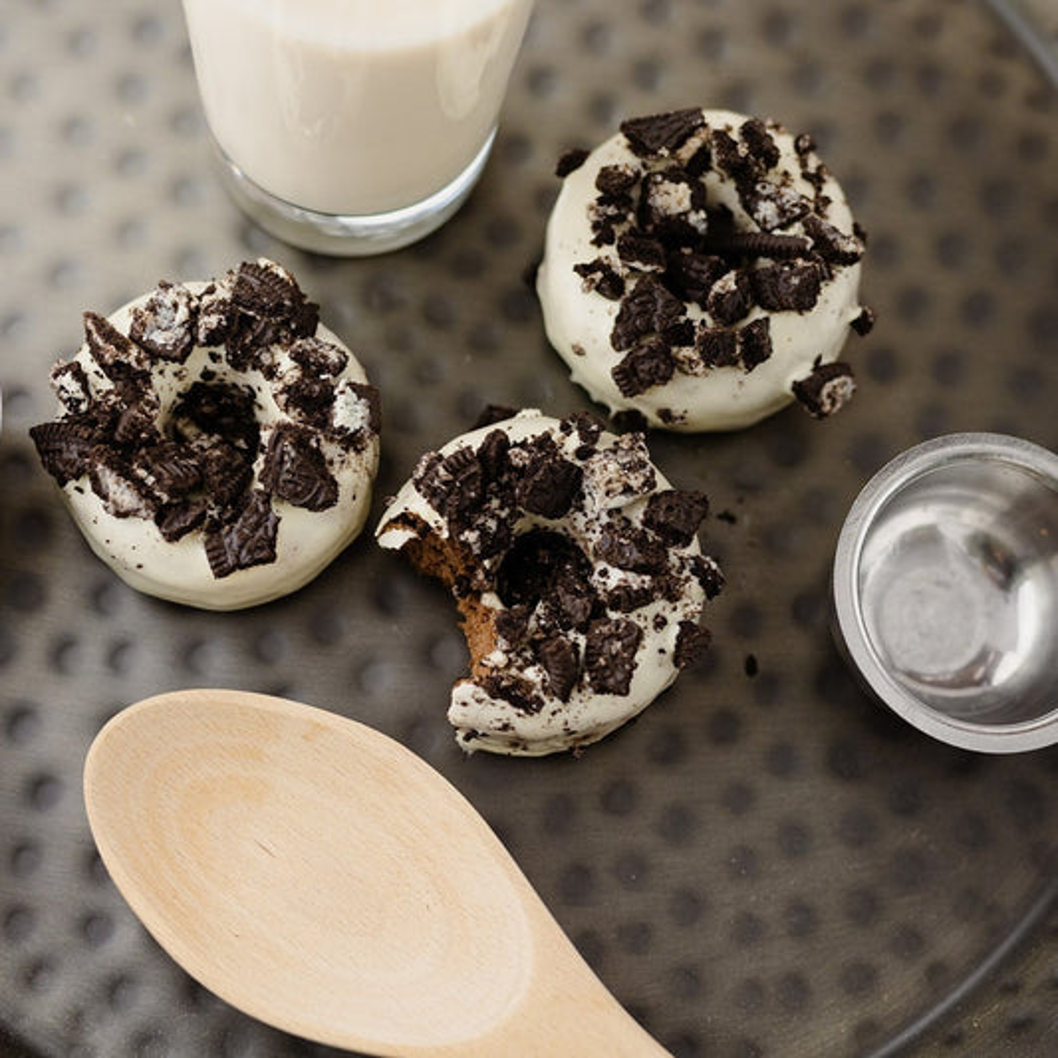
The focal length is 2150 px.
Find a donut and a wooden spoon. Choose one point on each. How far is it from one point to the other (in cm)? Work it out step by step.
Donut: pixel (213, 437), depth ≈ 48.5 cm
Wooden spoon: pixel (336, 886), depth ≈ 45.6 cm
Offset in the image plane ≈ 10.1 cm
Depth offset = 48.5 - 45.6 = 2.9 cm
Straight-line distance = √(offset in the image plane² + depth offset²) = √(10.1² + 2.9²) = 10.5 cm
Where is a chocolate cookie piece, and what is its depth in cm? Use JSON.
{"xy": [245, 538], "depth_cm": 46.3}
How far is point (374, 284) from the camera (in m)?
0.512
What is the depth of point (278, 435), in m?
0.466
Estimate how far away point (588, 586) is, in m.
0.475
